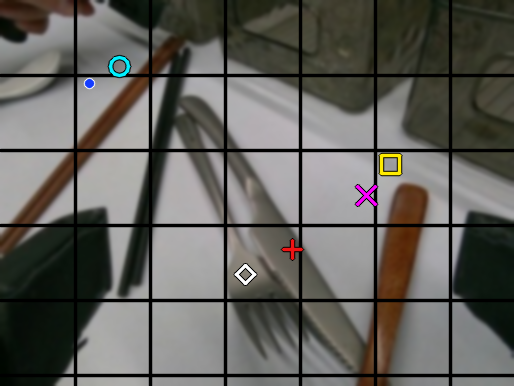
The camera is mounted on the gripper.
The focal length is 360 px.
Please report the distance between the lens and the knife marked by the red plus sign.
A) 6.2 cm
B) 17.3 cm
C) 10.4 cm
B)
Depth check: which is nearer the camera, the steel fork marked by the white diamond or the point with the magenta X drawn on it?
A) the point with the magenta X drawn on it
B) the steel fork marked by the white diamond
B)
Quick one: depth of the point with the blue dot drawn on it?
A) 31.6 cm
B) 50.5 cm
A)
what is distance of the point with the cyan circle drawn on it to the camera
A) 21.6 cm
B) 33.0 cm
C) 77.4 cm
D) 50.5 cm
B)
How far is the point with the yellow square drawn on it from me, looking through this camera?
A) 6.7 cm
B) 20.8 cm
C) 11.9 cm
B)
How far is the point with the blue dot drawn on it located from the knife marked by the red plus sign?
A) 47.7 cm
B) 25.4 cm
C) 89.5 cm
B)
